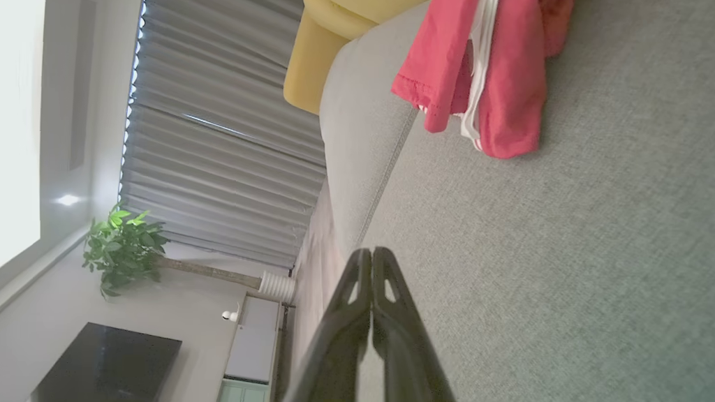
The estimated distance from the spot at (136, 98) to the green plant at (120, 246) is 1.5 m.
The estimated distance from the spot at (526, 197) to the spot at (521, 17) is 0.1 m.
The estimated distance from the spot at (564, 106) to the spot at (188, 70) is 3.9 m.
The estimated distance from the spot at (505, 328) to the spot at (117, 324) is 3.4 m.
The distance from the camera to the green plant at (120, 246) comes out to 3.2 m.
